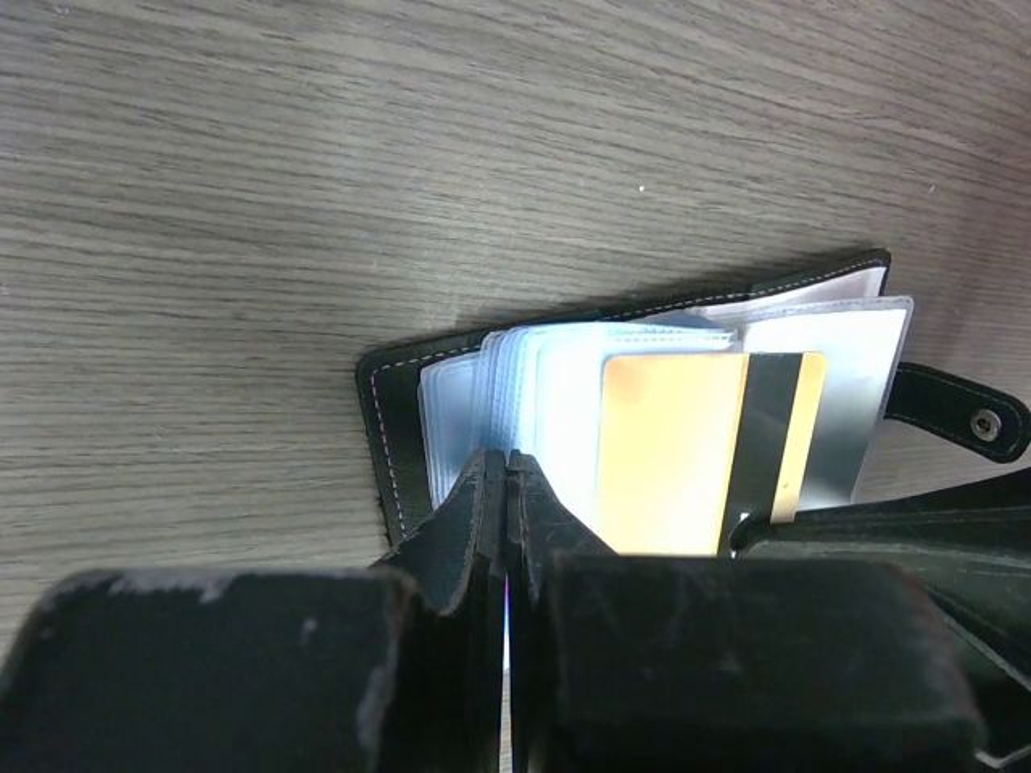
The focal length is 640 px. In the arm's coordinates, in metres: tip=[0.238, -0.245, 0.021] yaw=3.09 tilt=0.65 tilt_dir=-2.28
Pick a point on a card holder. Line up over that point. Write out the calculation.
Card holder: at (975, 417)
Going straight down, the gripper lands at: (487, 451)
Gap right in the image ≈ 0.152 m
Gap up in the image ≈ -0.006 m, after correcting for the viewing angle (in raw pixels, the point is above the landing spot)
Image right, in the arm's axes = (cos(yaw), sin(yaw)) = (cos(3.09), sin(3.09)) = (-0.999, 0.052)
Image up, in the arm's axes = (-sin(yaw), cos(yaw)) = (-0.052, -0.999)
Move = gap right · image right + gap up · image up = 0.152 · (-0.999, 0.052) + (-0.006) · (-0.052, -0.999) = (-0.152, 0.014) m
Target = tip + move = (0.238, -0.245) + (-0.152, 0.014) = (0.086, -0.231) m
Distance to move = √((-0.152)² + 0.014²) = 0.153 m
Lined up already (within 0.02 m)? 0.153 ≥ 0.02, so no
